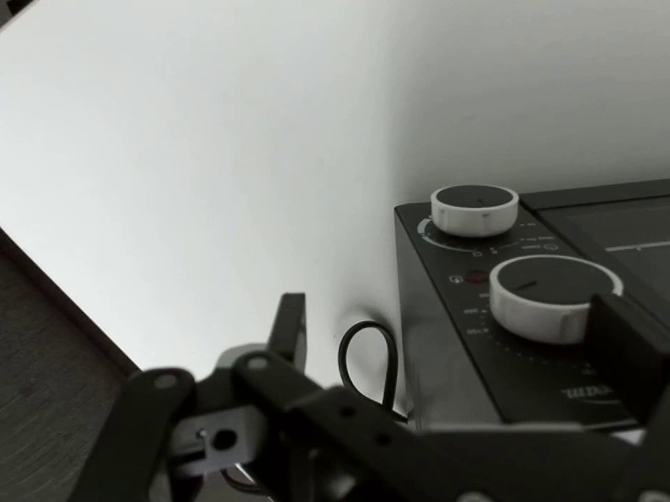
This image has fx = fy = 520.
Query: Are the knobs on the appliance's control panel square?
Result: No, they are round
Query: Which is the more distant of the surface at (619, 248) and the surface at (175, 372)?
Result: the surface at (619, 248)
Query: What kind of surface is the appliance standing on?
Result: A plain white surface
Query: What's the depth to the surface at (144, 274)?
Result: about 33.6 cm
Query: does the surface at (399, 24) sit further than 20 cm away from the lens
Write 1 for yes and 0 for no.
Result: 1
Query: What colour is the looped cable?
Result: Black
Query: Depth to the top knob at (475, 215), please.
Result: about 23.7 cm
